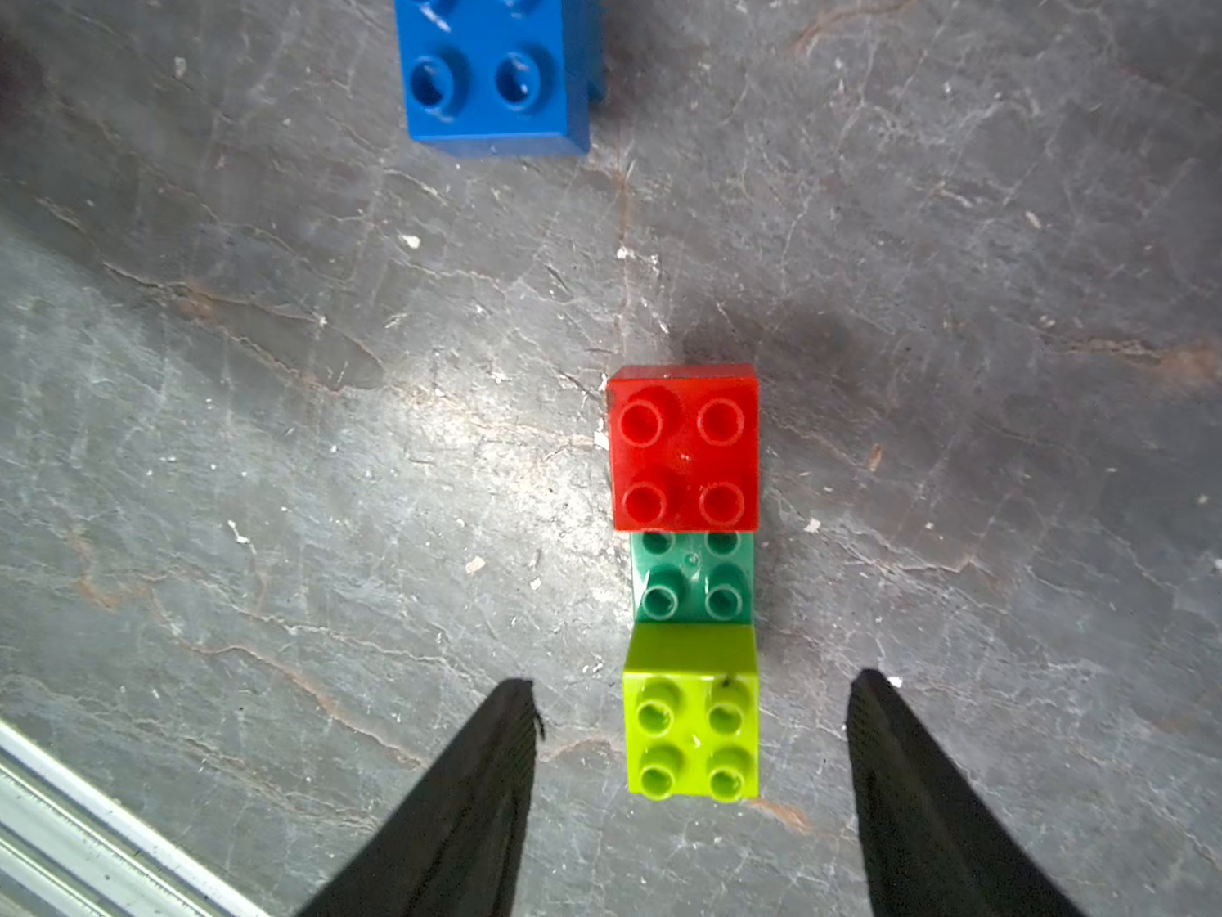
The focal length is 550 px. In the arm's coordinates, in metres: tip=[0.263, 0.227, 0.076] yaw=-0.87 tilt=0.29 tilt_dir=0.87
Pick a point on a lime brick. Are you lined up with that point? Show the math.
Lime brick: pixel (690, 714)
Spot straight below the gripper: (697, 590)
Offset right in the image ≈ -0.001 m
Offset up in the image ≈ -0.020 m
Image right, in the arm's axes = (cos(yaw), sin(yaw)) = (cos(-0.87), sin(-0.87)) = (0.645, -0.764)
Image up, in the arm's axes = (-sin(yaw), cos(yaw)) = (0.764, 0.645)
Move = offset right * image right + offset up * image up = -0.001 * (0.645, -0.764) + (-0.020) * (0.764, 0.645) = (-0.016, -0.012) m
Target = tip + move = (0.263, 0.227) + (-0.016, -0.012) = (0.247, 0.215) m
Distance to move = sqrt((-0.016)^2 + (-0.012)^2) = 0.02000 m
Lined up (within 0.02 m)? 0.02000 >= 0.02, so no
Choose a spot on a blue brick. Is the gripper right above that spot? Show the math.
Blue brick: pixel (498, 47)
Spot straight below the gripper: (697, 590)
Offset right in the image ≈ -0.037 m
Offset up in the image ≈ 0.110 m
Image right, in the arm's axes = (cos(yaw), sin(yaw)) = (cos(-0.87), sin(-0.87)) = (0.645, -0.764)
Image up, in the arm's axes = (-sin(yaw), cos(yaw)) = (0.764, 0.645)
Move = offset right * image right + offset up * image up = -0.037 * (0.645, -0.764) + 0.110 * (0.764, 0.645) = (0.060, 0.099) m
Target = tip + move = (0.263, 0.227) + (0.060, 0.099) = (0.323, 0.326) m
Distance to move = sqrt(0.060^2 + 0.099^2) = 0.116 m
Lined up (within 0.02 m)? 0.116 >= 0.02, so no
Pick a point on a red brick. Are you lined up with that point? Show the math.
Red brick: pixel (682, 444)
Spot straight below the gripper: (697, 590)
Offset right in the image ≈ -0.003 m
Offset up in the image ≈ 0.041 m
Image right, in the arm's axes = (cos(yaw), sin(yaw)) = (cos(-0.87), sin(-0.87)) = (0.645, -0.764)
Image up, in the arm's axes = (-sin(yaw), cos(yaw)) = (0.764, 0.645)
Move = offset right * image right + offset up * image up = -0.003 * (0.645, -0.764) + 0.041 * (0.764, 0.645) = (0.029, 0.029) m
Target = tip + move = (0.263, 0.227) + (0.029, 0.029) = (0.292, 0.256) m
Distance to move = sqrt(0.029^2 + 0.029^2) = 0.041 m
Lined up (within 0.02 m)? 0.041 >= 0.02, so no
